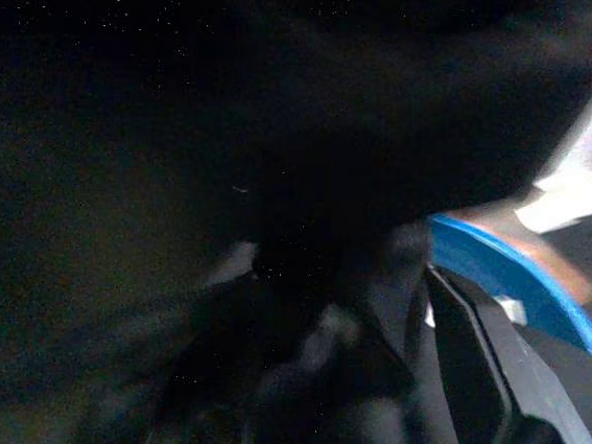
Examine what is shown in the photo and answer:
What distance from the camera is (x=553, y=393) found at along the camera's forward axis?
0.071m

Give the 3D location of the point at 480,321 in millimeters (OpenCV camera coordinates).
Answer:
(36, 20, 83)

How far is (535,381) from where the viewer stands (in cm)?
7.2

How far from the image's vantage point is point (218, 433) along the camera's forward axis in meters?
0.068

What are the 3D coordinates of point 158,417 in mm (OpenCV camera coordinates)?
(-22, 32, 69)

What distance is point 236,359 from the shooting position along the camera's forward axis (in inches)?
3.16

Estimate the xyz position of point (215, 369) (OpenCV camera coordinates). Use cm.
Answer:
(-1.5, 2.7, 7.7)

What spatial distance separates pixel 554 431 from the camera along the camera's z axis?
0.065m

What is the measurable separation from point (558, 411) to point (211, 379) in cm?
5.8

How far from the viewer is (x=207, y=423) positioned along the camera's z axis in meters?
0.069

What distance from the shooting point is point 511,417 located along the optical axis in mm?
68

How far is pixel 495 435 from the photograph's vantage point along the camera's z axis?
0.070 metres

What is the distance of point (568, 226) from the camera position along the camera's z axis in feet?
3.162

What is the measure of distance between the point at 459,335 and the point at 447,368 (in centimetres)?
1.0
